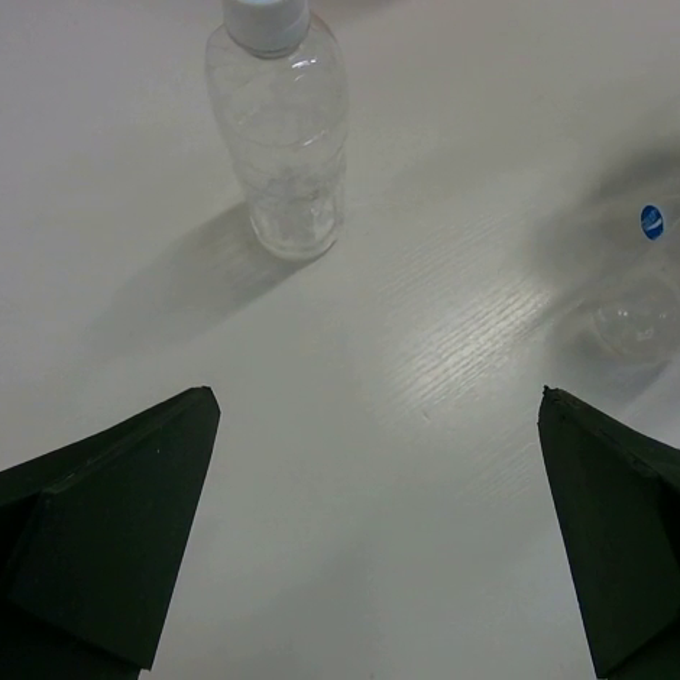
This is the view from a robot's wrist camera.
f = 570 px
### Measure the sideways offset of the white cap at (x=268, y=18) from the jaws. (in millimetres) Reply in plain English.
The lateral shift required before the jaws line up with the white cap at (x=268, y=18) is 37 millimeters left.

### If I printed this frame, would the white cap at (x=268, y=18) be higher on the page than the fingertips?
Yes.

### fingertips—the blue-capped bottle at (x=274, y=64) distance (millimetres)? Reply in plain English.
The distance separating the blue-capped bottle at (x=274, y=64) from the fingertips is 144 millimeters.

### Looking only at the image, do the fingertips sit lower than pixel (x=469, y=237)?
Yes.

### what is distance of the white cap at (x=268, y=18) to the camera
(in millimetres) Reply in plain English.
The white cap at (x=268, y=18) appears at a camera distance of 197 millimeters.

